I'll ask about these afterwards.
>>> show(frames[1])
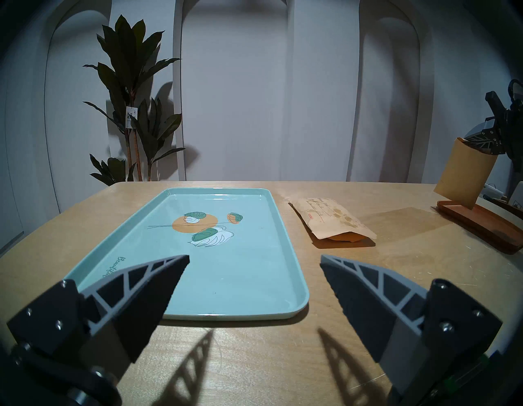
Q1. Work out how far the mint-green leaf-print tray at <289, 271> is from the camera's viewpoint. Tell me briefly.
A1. Depth: 8.3 inches.

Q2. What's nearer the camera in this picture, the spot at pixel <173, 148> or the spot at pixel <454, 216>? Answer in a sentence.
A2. The closer one is the spot at pixel <454, 216>.

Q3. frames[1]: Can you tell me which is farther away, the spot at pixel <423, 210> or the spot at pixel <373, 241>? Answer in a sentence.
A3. The spot at pixel <423, 210> is further away.

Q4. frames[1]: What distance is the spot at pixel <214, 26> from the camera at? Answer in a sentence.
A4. It's 50.2 inches away.

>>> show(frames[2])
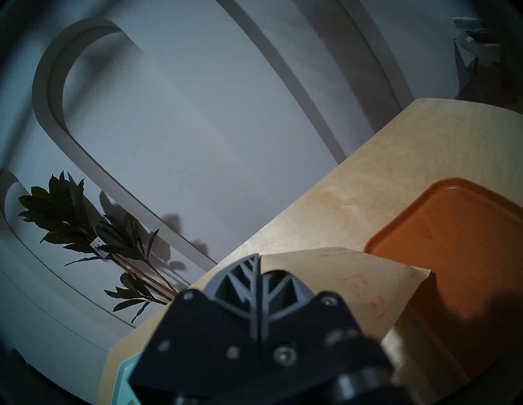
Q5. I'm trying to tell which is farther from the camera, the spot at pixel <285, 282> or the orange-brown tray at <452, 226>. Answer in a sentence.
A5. That's the orange-brown tray at <452, 226>.

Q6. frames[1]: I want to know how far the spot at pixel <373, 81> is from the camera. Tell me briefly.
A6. 60.4 inches.

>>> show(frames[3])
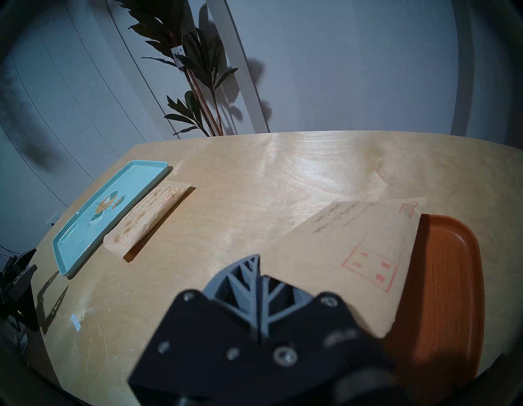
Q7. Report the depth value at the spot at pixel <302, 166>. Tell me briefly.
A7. Approximately 12.7 inches.

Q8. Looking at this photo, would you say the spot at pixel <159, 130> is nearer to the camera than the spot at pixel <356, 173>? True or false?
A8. False

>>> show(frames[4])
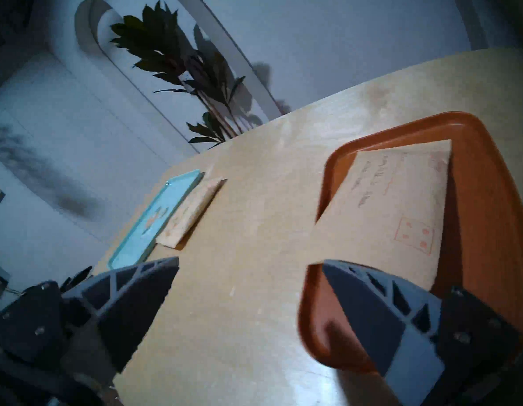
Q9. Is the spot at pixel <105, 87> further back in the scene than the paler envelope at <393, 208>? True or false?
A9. True

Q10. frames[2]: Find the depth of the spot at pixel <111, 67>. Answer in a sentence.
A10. It's about 42.8 inches away.

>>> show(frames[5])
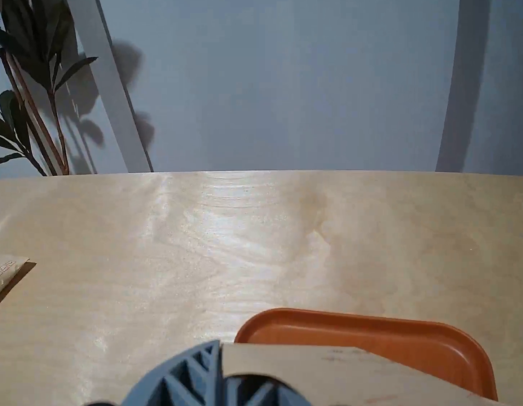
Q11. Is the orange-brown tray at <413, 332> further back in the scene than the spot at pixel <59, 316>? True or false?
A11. False

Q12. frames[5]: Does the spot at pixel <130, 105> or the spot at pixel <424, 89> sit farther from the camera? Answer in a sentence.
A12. The spot at pixel <130, 105> is farther.

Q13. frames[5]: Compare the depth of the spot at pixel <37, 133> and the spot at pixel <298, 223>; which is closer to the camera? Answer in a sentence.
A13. I'd say the spot at pixel <298, 223>.

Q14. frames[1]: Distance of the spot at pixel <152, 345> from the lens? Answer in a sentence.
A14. It's 5.1 inches away.

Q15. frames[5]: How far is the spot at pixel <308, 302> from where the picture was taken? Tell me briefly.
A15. About 11.0 inches.

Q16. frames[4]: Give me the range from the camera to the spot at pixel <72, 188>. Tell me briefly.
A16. 75.5 inches from the camera.

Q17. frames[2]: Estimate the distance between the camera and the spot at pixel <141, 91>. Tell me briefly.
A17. Somewhere near 46.6 inches.

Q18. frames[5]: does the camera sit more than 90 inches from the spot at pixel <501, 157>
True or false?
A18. False

